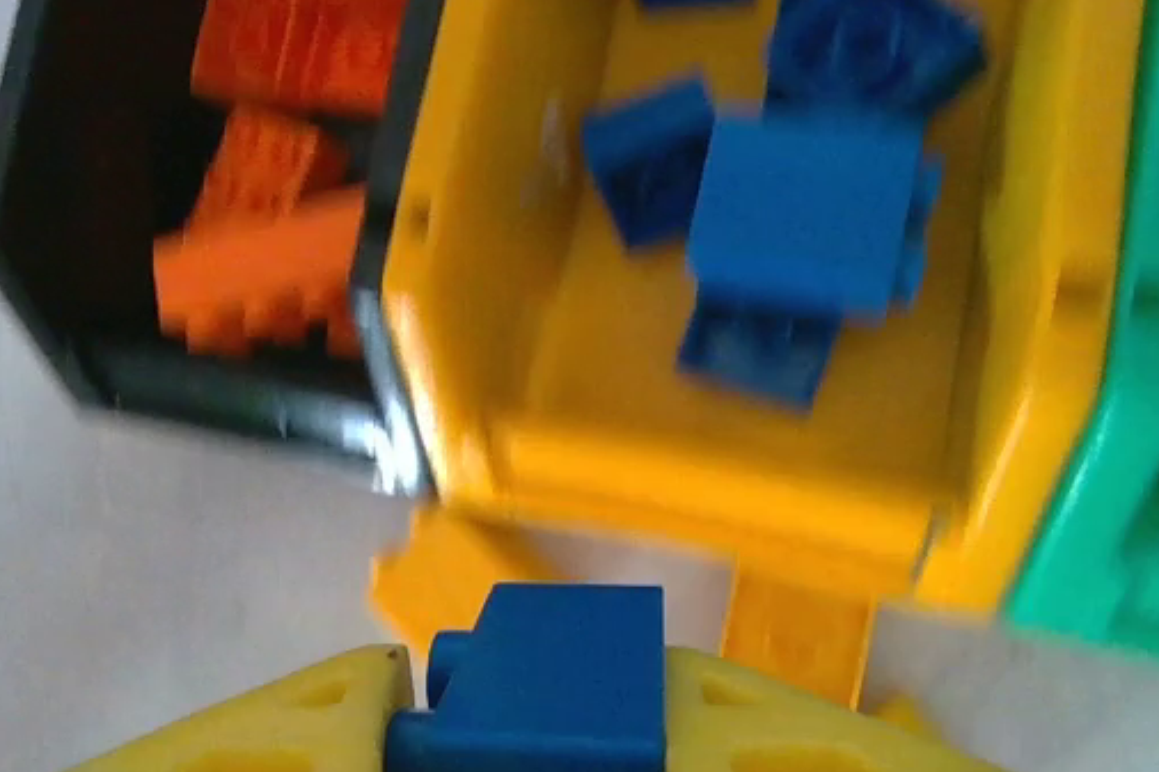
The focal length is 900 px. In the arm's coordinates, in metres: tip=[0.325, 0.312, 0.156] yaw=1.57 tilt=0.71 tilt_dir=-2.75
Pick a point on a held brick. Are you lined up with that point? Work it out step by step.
Held brick: pixel (543, 725)
Where the gripper would land if lowered vertically: (523, 697)
Offset right in the picture ≈ 0.008 m
Offset up in the picture ≈ 0.002 m
Picture right, in the arm's axes = (cos(yaw), sin(yaw)) = (cos(1.57), sin(1.57)) = (0.001, 1.000)
Picture up, in the arm's axes = (-sin(yaw), cos(yaw)) = (-1.000, 0.001)
Move = offset right × picture right + offset up × picture up = 0.008 × (0.001, 1.000) + 0.002 × (-1.000, 0.001) = (-0.002, 0.008) m
Target = tip + move = (0.325, 0.312) + (-0.002, 0.008) = (0.323, 0.320) m
Length of the move = √((-0.002)² + 0.008²) = 0.008 m
Lined up (within 0.02 m)? 0.008 < 0.02, so yes
